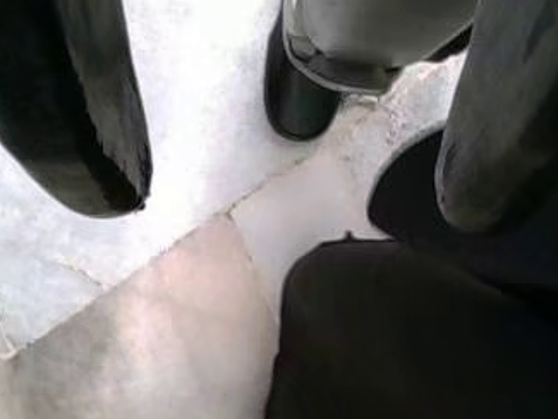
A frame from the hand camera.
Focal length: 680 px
Depth to the spot at pixel column 91, row 160, please. Give it in inches.
Answer: 3.0 inches.
So how far away from us is the spot at pixel column 141, row 182 in this picture? Give it in inches.
Answer: 3.8 inches.
Please report the distance between the lens and the spot at pixel column 502, row 145. Give it in inches.
Answer: 3.2 inches.
